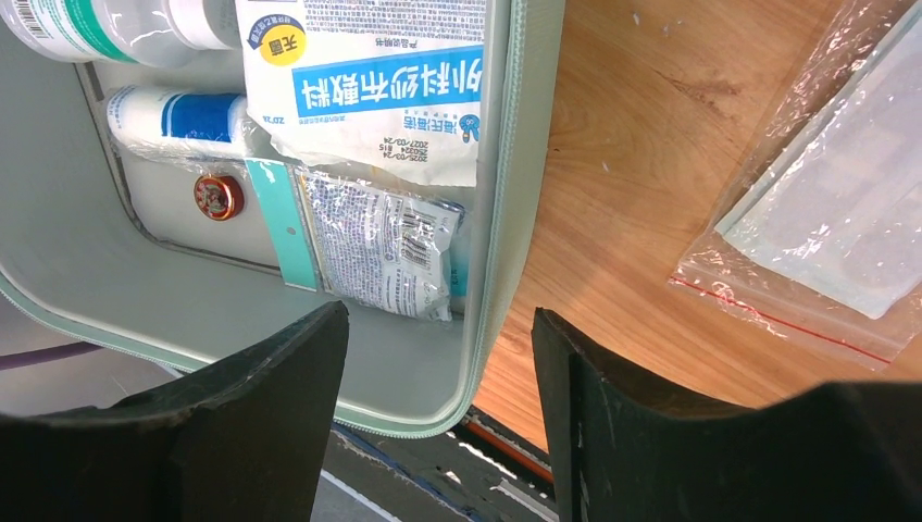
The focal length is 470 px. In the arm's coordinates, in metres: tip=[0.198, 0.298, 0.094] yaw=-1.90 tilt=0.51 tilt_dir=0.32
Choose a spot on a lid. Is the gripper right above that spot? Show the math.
Lid: at (197, 32)
Spot straight below the gripper: (500, 222)
Error right in the image ~ -0.108 m
Error up in the image ~ 0.081 m
Image right, in the arm's axes = (cos(yaw), sin(yaw)) = (cos(-1.90), sin(-1.90)) = (-0.323, -0.946)
Image up, in the arm's axes = (-sin(yaw), cos(yaw)) = (0.946, -0.323)
Move = error right * image right + error up * image up = -0.108 * (-0.323, -0.946) + 0.081 * (0.946, -0.323) = (0.112, 0.076) m
Goal = tip + move = (0.198, 0.298) + (0.112, 0.076) = (0.310, 0.374) m
Distance to move = sqrt(0.112**2 + 0.076**2) = 0.135 m
Lined up (within 0.02 m)? 0.135 >= 0.02, so no
